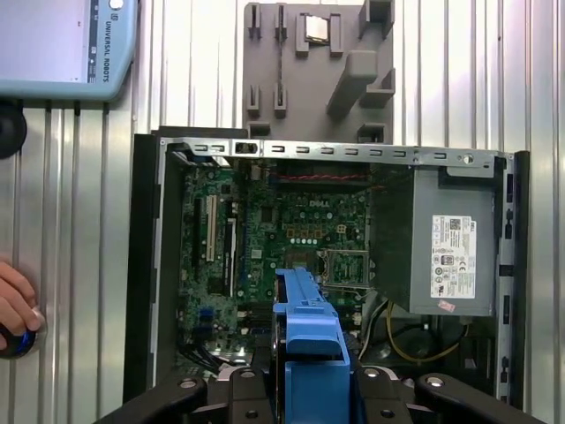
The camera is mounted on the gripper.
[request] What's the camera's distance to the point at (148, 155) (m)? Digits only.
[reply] 0.311
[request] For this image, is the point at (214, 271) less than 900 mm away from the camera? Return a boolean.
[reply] true
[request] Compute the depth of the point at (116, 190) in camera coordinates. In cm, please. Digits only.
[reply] 48.4
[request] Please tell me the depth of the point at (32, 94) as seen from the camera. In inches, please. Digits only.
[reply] 17.9
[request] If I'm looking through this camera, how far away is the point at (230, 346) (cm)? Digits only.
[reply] 46.1
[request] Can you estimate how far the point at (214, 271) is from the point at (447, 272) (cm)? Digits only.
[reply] 27.9
